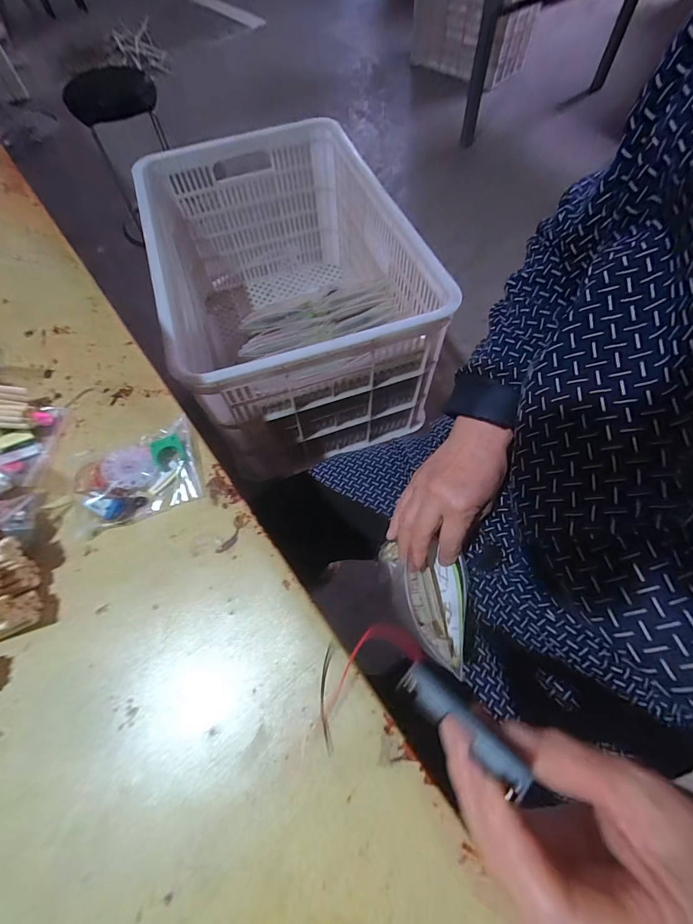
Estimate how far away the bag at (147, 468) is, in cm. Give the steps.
Edge pixels: (76, 501), (199, 455)
Actual span ≈ 10.7 cm
Apparent span = sqrt((199 - 76)^2 + (501 - 455)^2) = 131 px
Focal length ≈ 370 px
Distance from the camera = focal length * actual span / apparent span = 370 * 10.7 / 131 = 30.2 cm
